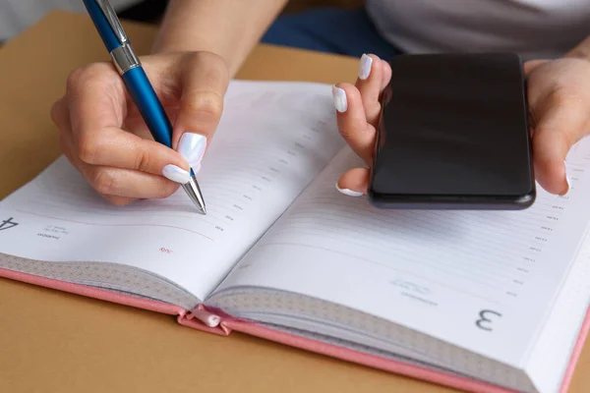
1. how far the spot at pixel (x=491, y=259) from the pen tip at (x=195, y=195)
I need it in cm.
My estimate is 14.8 centimetres.
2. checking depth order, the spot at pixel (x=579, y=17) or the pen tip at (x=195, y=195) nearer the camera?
The pen tip at (x=195, y=195) sits closer.
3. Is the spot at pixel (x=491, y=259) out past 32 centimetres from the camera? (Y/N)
Y
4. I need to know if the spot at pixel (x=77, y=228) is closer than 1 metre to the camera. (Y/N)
Y
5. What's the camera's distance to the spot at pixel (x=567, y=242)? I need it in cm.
Estimated at 47.5 centimetres.
